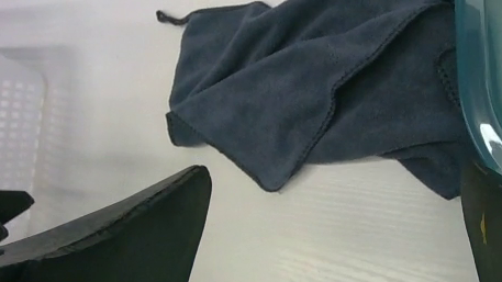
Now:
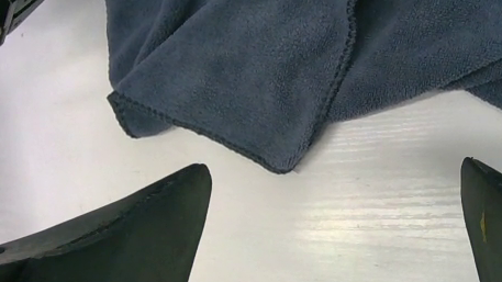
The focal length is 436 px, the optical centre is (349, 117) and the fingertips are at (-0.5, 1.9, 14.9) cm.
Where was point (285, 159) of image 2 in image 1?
[273, 182]
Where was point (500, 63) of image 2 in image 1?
[417, 147]
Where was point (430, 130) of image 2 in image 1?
[370, 182]
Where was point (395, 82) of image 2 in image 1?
[352, 146]
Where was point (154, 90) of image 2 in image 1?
[198, 116]
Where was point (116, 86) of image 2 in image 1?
[174, 107]
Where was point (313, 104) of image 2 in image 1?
[299, 149]
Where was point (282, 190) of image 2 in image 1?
[268, 204]
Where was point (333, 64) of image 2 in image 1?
[317, 125]
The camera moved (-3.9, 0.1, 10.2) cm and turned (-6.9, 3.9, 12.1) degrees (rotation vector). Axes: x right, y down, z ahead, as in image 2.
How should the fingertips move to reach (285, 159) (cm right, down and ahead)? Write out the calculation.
Same point in image 1: (273, 182)
Lens distortion: small
Corrected for the turn = (273, 182) rotated by (6.9, -3.9, -12.1) degrees = (253, 147)
Parallax in x = 253 − 285 = -32 px
Pixels from centre = 253 − 349 = -96 px
Depth = (focal length × move right − pixels from centre × move ahead) / parallax = (436 × (-3.9) − (-96) × 10.2) / (-32) = (-1700.4 − (-979.2)) / (-32) = -721.2 / (-32) = 22.5 cm
Right of the camera = (x − centre x) × depth / focal length = (285 − 349) × 22.5 / 436 = -3.3 cm
Down from the camera = (y − centre y) × depth / focal length = (159 − 117) × 22.5 / 436 = 2.2 cm
Offset = (right, down, depth) − fingertips = (-3.3, 2.2, 22.5) − (-0.5, 1.9, 14.9) = (-2.8, 0.3, 7.6) cm
Would closing now pinch that exact spot? no
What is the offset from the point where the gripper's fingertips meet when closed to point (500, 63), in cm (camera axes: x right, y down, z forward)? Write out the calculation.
Same point in image 1: (417, 147)
Lens distortion: small
Corrected for the turn = (417, 147) rotated by (6.9, -3.9, -12.1) degrees = (386, 83)
Parallax in x = 386 − 500 = -114 px
Pixels from centre = 386 − 349 = 37 px
Depth = (focal length × move right − pixels from centre × move ahead) / parallax = (436 × (-3.9) − 37 × 10.2) / (-114) = (-1700.4 − 377.4) / (-114) = -2077.8 / (-114) = 18.2 cm
Right of the camera = (x − centre x) × depth / focal length = (500 − 349) × 18.2 / 436 = 6.3 cm
Down from the camera = (y − centre y) × depth / focal length = (63 − 117) × 18.2 / 436 = -2.3 cm
Offset = (right, down, depth) − fingertips = (6.3, -2.3, 18.2) − (-0.5, 1.9, 14.9) = (6.8, -4.2, 3.3) cm
Would closing now pinch that exact spot? no
